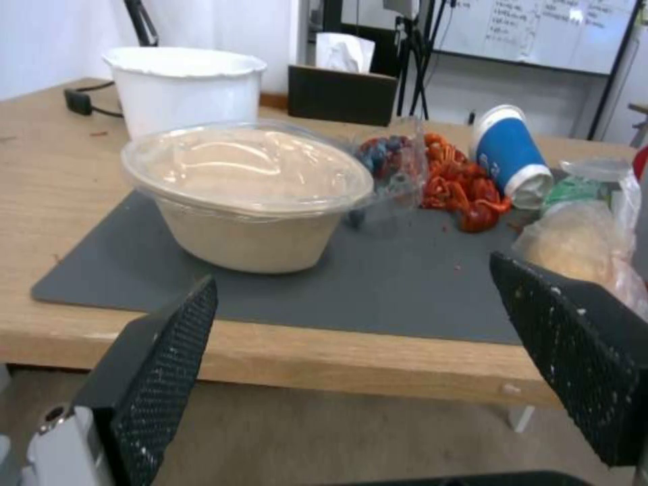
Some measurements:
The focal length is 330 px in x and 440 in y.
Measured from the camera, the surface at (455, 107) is 265.9 centimeters away.
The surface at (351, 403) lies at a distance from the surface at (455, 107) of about 219.5 centimeters.
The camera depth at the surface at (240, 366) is 22.7 centimeters.
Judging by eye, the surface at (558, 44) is 235.0 centimeters from the camera.
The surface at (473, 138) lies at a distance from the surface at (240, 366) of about 45.6 centimeters.
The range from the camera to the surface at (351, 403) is 114.7 centimeters.
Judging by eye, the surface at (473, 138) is 51.7 centimeters from the camera.
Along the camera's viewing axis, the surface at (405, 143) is 47.9 centimeters out.
